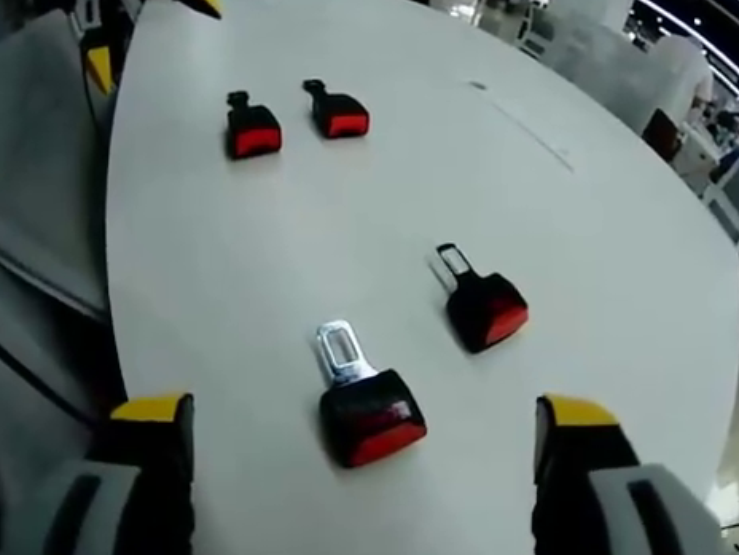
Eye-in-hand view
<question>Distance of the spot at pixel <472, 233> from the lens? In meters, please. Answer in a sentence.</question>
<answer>The estimated depth of the spot at pixel <472, 233> from the camera is 0.300 meters.</answer>
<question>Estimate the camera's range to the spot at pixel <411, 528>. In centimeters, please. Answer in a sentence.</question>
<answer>Seen from the camera, the spot at pixel <411, 528> lies at a depth of 15.7 centimeters.</answer>
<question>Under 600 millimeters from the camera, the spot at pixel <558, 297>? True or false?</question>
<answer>True</answer>
